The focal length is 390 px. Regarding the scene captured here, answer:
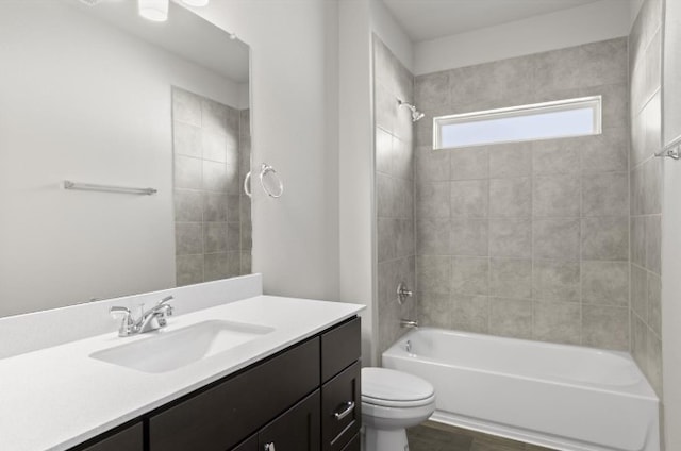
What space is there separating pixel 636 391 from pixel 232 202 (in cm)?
226

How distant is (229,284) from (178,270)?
0.26 m

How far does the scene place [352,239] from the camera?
2486 millimetres

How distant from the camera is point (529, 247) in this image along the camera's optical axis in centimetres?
289

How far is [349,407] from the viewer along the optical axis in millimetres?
1500

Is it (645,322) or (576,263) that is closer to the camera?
(645,322)

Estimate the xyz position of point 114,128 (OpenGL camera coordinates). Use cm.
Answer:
(-75, 32, -129)

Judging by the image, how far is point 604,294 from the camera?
106 inches

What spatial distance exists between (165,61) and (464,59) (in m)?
2.38

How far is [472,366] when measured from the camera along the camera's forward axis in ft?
8.07

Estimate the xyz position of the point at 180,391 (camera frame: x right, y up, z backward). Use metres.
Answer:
(-0.33, -0.34, -0.81)

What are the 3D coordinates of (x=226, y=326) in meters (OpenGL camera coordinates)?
(-0.41, -0.36, -1.40)

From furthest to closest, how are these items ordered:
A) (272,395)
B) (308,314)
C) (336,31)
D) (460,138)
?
(460,138) → (336,31) → (308,314) → (272,395)

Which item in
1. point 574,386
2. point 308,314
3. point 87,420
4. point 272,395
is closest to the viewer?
point 87,420

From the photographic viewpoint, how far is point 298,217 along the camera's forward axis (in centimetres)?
218

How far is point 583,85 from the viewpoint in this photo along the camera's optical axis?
2.74 metres

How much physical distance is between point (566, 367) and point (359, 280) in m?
1.59

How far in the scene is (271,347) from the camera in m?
1.08

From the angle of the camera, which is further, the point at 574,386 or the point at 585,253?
the point at 585,253

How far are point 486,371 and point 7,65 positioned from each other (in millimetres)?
2544

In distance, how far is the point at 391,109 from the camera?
2758 mm

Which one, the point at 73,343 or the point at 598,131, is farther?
the point at 598,131

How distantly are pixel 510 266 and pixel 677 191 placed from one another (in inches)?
56.7
